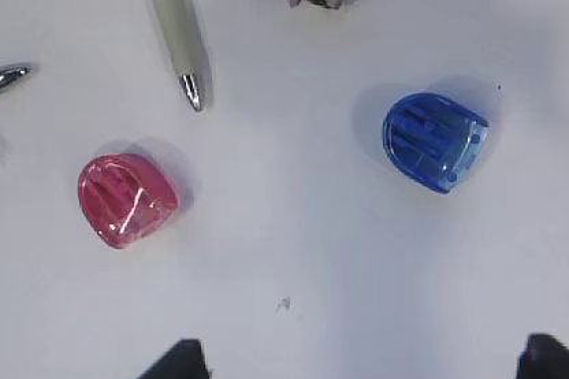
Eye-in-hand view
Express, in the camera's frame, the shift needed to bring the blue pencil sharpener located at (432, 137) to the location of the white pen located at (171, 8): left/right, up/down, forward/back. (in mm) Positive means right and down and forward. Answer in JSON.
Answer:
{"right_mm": -112, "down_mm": -58, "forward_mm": 18}
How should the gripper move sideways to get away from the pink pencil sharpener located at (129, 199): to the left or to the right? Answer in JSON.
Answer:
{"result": "right"}
